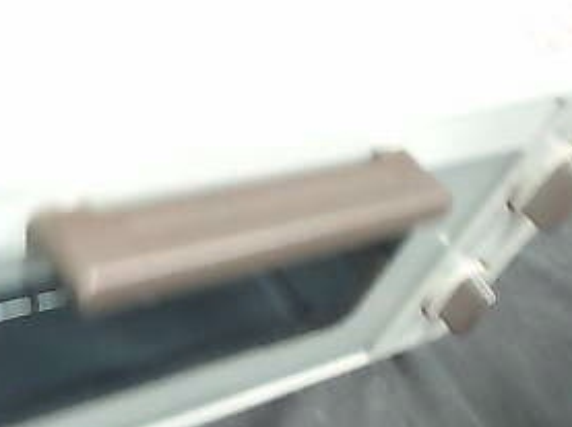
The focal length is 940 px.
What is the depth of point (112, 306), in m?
0.237
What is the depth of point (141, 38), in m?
0.266
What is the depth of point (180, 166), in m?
0.251
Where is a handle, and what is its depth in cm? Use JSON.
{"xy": [238, 232], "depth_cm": 25.5}
